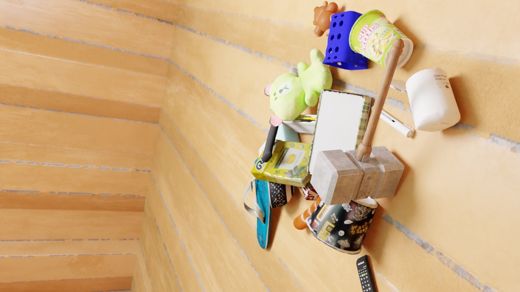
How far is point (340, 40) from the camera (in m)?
0.921
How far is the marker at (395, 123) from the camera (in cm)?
87.0
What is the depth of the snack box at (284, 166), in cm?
110.0
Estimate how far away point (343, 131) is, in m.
0.934
